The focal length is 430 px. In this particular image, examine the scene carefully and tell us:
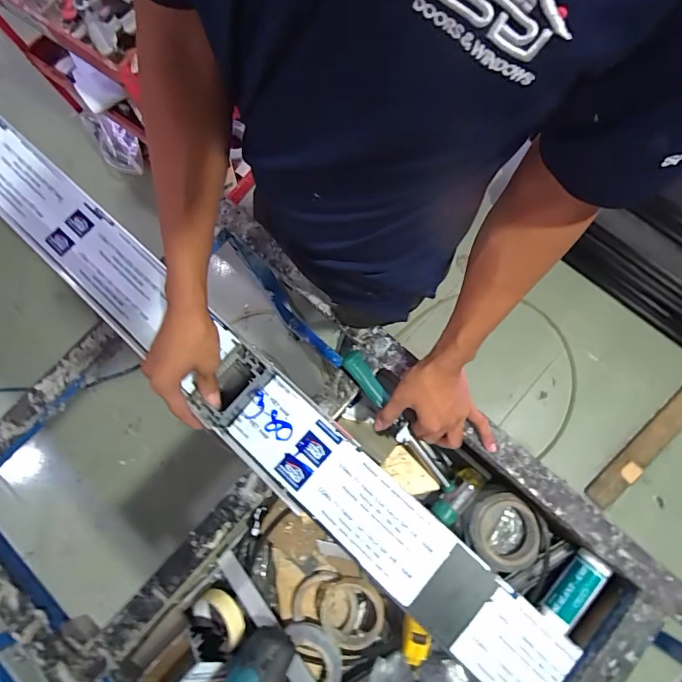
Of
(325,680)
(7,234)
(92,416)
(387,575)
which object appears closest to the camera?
(387,575)

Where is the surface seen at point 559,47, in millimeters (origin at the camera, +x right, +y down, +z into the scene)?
(98, -132, 194)

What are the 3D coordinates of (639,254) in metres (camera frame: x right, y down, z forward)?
(0.906, -0.264, 1.312)

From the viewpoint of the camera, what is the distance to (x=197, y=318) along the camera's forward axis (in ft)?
1.595

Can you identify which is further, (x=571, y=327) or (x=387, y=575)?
(x=571, y=327)

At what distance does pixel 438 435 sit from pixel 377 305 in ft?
0.673

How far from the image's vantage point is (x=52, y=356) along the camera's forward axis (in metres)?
1.520

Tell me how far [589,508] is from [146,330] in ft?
2.166

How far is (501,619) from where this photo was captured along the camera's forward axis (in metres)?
0.514

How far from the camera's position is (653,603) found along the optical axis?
54.9 cm

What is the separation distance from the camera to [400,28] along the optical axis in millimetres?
214

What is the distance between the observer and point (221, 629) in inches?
25.87

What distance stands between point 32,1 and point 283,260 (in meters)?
0.969

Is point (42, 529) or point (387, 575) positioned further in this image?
point (42, 529)

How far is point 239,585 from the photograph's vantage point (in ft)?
2.126

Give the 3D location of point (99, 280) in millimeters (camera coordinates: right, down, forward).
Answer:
(-356, -89, 637)

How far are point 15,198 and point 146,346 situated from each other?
0.338 meters

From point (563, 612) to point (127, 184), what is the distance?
1826 mm

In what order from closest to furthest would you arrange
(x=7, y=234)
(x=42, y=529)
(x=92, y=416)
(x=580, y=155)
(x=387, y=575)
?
1. (x=580, y=155)
2. (x=387, y=575)
3. (x=42, y=529)
4. (x=92, y=416)
5. (x=7, y=234)

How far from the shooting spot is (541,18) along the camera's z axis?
0.185 metres

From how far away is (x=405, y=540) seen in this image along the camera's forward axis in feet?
1.756

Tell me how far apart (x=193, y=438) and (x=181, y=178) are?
3.742 ft

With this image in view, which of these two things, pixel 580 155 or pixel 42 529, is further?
pixel 42 529
